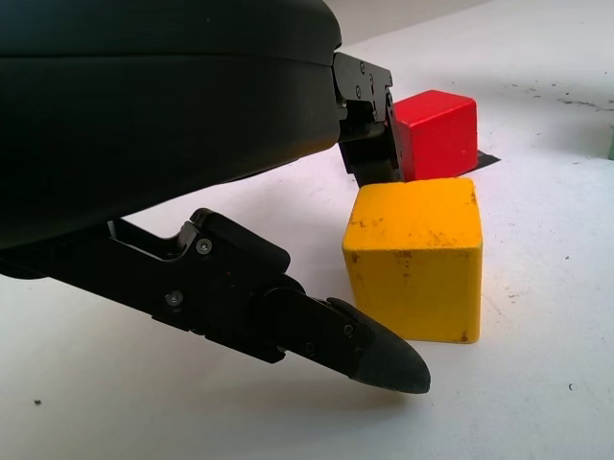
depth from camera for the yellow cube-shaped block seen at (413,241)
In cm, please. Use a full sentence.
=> The z-distance from the camera to the yellow cube-shaped block seen at (413,241) is 12.4 centimeters.
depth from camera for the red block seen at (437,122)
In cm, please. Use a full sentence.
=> The z-distance from the camera to the red block seen at (437,122) is 21.5 centimeters.
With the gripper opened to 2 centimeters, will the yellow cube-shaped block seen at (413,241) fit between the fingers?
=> no
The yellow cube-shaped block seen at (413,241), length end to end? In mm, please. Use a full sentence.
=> The overall length of the yellow cube-shaped block seen at (413,241) works out to 62 millimeters.
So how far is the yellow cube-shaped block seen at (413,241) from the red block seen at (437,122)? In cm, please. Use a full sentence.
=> The yellow cube-shaped block seen at (413,241) and the red block seen at (437,122) are 11.9 centimeters apart.
